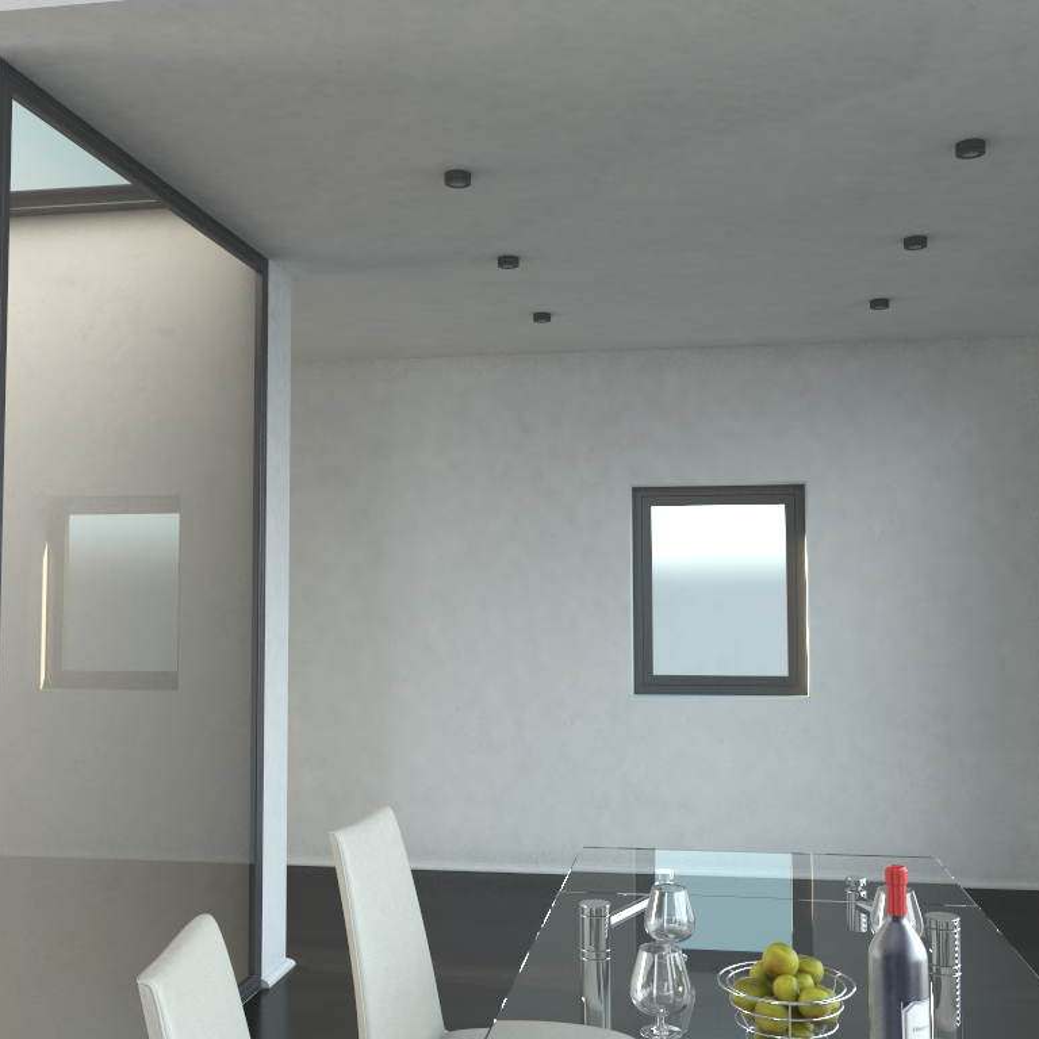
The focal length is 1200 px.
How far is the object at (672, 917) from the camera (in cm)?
230.0
